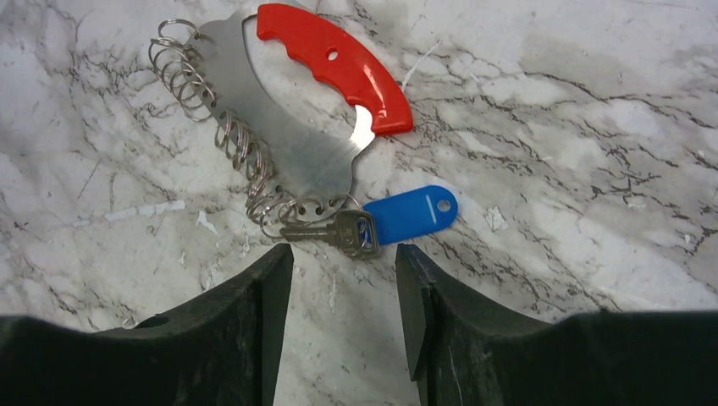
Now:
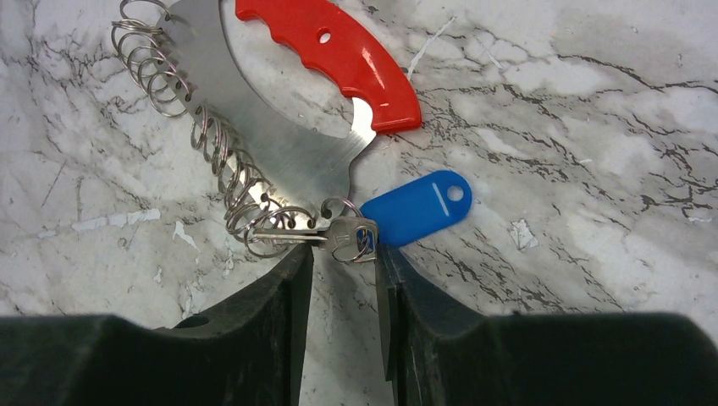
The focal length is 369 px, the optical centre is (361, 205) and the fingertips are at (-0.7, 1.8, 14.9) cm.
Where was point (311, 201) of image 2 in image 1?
[319, 192]
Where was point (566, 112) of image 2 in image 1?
[531, 119]
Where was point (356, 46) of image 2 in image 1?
[359, 63]
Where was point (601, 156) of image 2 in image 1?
[559, 154]
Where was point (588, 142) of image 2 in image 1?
[549, 143]
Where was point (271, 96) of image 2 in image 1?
[285, 103]
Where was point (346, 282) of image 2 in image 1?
[348, 262]
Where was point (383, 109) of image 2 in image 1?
[381, 115]
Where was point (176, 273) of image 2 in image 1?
[198, 256]
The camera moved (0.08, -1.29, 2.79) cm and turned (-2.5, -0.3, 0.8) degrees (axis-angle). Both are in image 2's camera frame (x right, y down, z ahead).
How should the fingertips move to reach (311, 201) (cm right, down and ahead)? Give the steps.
Match in image 1: (319, 192)
Lens distortion: small
Without the rotation = (319, 192) rotated by (2.5, 0.3, -0.8) degrees = (321, 176)
Disparity in y = 176 − 201 = -25 px
Pixels from centre = 176 − 205 = -29 px
Depth = (focal length × move down − pixels from centre × move ahead) ÷ disparity = (369 × (-1.29) − (-29) × 2.79) ÷ (-25) = (-476.01 − (-80.91)) ÷ (-25) = -395.1 ÷ (-25) = 15.8 cm
Right of the camera = (x − centre x) × depth ÷ focal length = (311 − 361) × 15.8 ÷ 369 = -2.1 cm
Down from the camera = (y − centre y) × depth ÷ focal length = (201 − 205) × 15.8 ÷ 369 = -0.2 cm
Offset = (right, down, depth) − fingertips = (-2.1, -0.2, 15.8) − (-0.7, 1.8, 14.9) = (-1.4, -2.0, 0.9) cm
If I closed now, would that point be between the fingertips? no
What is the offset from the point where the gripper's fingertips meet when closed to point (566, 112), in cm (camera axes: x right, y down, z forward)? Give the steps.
Match in image 1: (531, 119)
Lens distortion: small
Without the rotation = (531, 119) rotated by (2.5, 0.3, -0.8) degrees = (534, 99)
Disparity in x = 534 − 566 = -32 px
Pixels from centre = 534 − 361 = 173 px
Depth = (focal length × move right − pixels from centre × move ahead) ÷ disparity = (369 × 0.08 − 173 × 2.79) ÷ (-32) = (29.52 − 482.67) ÷ (-32) = -453.15 ÷ (-32) = 14.2 cm
Right of the camera = (x − centre x) × depth ÷ focal length = (566 − 361) × 14.2 ÷ 369 = 7.9 cm
Down from the camera = (y − centre y) × depth ÷ focal length = (112 − 205) × 14.2 ÷ 369 = -3.6 cm
Offset = (right, down, depth) − fingertips = (7.9, -3.6, 14.2) − (-0.7, 1.8, 14.9) = (8.6, -5.4, -0.7) cm
If I closed now, would that point be between the fingertips? no
